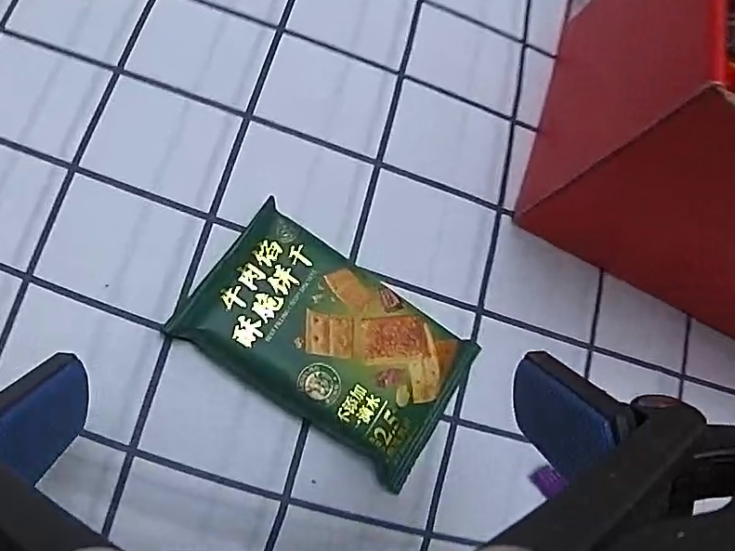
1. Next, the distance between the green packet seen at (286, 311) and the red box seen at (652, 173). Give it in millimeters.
113 millimeters.
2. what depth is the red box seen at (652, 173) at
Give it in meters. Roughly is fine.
0.18 meters.
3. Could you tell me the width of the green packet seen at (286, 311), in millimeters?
48 millimeters.
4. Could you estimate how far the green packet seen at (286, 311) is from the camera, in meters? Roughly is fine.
0.20 meters.
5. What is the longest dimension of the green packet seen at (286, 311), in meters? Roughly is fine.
0.08 meters.
